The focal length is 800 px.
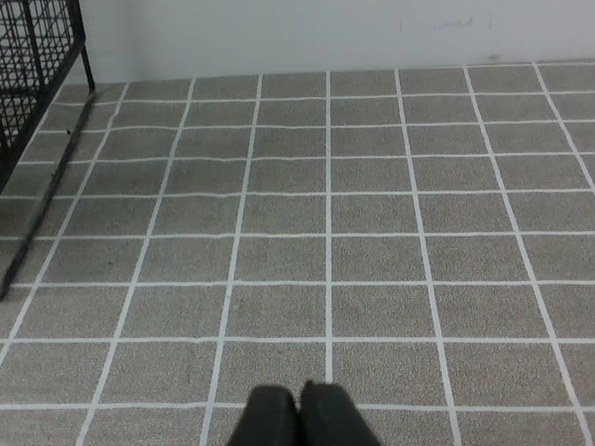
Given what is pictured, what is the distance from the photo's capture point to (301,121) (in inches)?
21.22

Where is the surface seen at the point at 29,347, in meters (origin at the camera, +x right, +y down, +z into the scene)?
(-0.125, 0.058, 0.369)

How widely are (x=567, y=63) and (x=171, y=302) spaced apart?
354 mm

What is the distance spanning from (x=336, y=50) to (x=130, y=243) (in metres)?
0.243

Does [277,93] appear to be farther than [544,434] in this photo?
Yes

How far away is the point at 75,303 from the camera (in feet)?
1.298

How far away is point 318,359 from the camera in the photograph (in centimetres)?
35.4

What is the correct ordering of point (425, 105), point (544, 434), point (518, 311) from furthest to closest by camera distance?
point (425, 105) → point (518, 311) → point (544, 434)

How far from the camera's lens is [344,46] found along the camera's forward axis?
592mm

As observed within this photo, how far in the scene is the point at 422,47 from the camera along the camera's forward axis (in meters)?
0.591

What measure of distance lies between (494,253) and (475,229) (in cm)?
2.3

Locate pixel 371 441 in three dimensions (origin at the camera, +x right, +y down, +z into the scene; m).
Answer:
(0.009, 0.026, 0.096)

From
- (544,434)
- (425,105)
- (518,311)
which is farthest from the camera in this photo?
(425,105)

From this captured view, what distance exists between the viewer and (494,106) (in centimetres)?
53.9

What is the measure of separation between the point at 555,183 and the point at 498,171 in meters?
0.033

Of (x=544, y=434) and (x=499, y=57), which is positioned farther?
(x=499, y=57)

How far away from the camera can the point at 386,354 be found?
35.5 centimetres

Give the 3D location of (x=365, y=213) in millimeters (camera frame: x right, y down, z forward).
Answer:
(38, -5, 447)

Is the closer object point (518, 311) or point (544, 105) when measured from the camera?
point (518, 311)

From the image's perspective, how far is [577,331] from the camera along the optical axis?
1.186ft

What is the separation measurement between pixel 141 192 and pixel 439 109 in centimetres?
20.7

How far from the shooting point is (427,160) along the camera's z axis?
49.1cm

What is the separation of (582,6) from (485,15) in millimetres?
65
